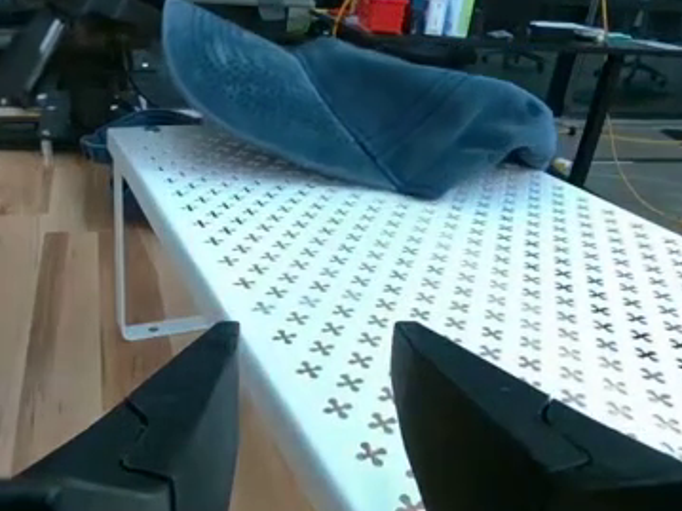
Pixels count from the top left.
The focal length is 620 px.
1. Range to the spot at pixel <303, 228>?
0.231 m.
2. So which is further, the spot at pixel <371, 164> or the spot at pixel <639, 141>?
The spot at pixel <639, 141>.
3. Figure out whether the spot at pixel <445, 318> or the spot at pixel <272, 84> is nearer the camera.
The spot at pixel <445, 318>.
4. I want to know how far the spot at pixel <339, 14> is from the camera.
2.668 m.
